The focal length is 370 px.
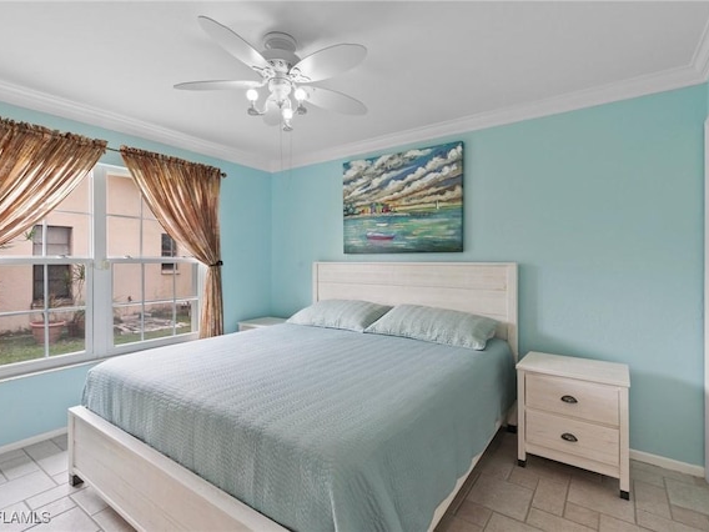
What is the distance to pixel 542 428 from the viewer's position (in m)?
2.16

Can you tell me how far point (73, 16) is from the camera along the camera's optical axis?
173 centimetres

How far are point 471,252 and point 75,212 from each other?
10.1 feet

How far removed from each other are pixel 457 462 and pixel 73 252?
3066 millimetres

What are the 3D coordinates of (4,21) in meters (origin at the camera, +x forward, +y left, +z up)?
(1.77, 1.64, 1.15)

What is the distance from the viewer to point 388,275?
10.7 ft

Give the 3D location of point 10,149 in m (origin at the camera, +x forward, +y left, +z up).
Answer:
(2.37, 2.16, 0.73)

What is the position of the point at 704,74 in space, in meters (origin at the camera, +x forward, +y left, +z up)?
(2.06, -2.00, 1.09)

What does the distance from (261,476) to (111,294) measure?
95.1 inches

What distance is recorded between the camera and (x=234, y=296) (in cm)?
387

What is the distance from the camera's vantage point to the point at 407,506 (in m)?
1.30

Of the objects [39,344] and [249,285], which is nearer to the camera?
[39,344]

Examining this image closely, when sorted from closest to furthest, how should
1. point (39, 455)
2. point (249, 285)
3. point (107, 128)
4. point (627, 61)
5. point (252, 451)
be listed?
point (252, 451), point (627, 61), point (39, 455), point (107, 128), point (249, 285)

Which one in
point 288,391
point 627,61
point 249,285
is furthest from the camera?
point 249,285

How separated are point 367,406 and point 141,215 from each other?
279 centimetres

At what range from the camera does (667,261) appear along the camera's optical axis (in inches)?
86.1

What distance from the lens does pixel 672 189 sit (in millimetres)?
2176

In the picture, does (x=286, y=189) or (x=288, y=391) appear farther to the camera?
(x=286, y=189)

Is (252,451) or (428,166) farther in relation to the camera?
(428,166)

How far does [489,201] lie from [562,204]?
0.50 metres

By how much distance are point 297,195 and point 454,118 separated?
6.07ft

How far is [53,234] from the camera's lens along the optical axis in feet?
9.15

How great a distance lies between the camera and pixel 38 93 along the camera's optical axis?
2.49m
